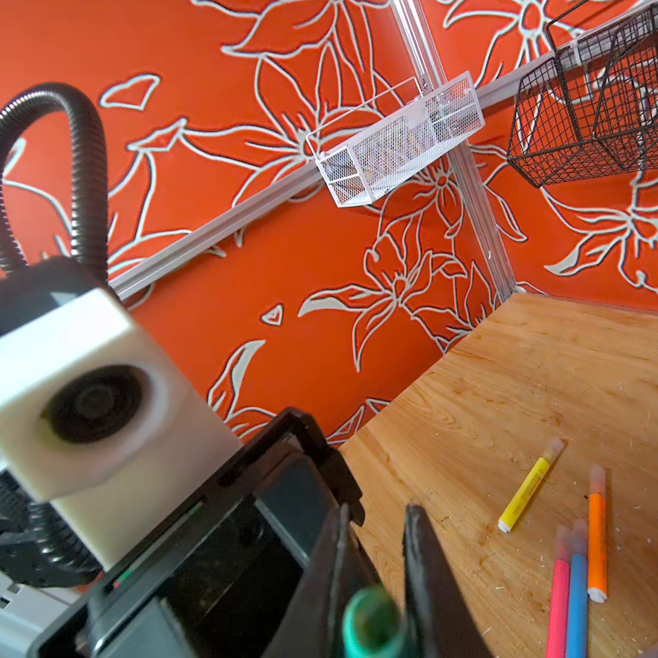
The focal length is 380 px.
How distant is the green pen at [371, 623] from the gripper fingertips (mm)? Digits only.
34
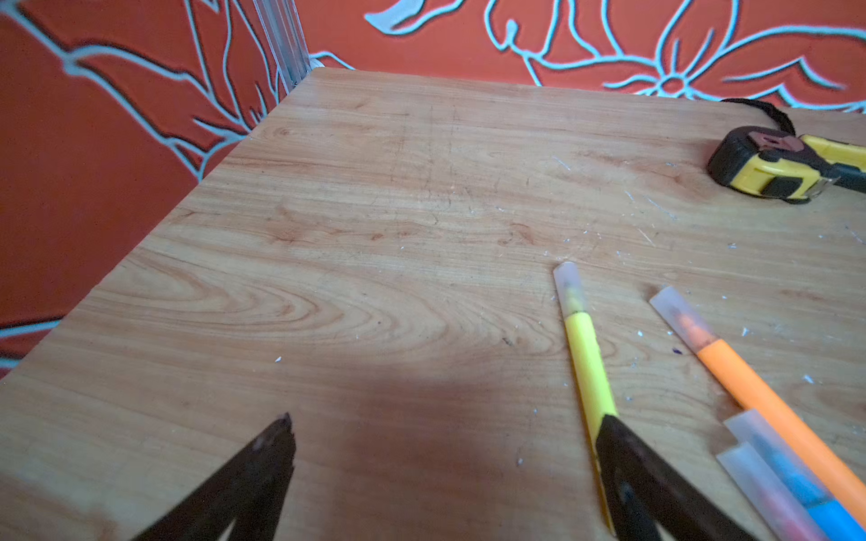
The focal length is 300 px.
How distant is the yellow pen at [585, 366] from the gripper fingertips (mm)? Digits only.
105
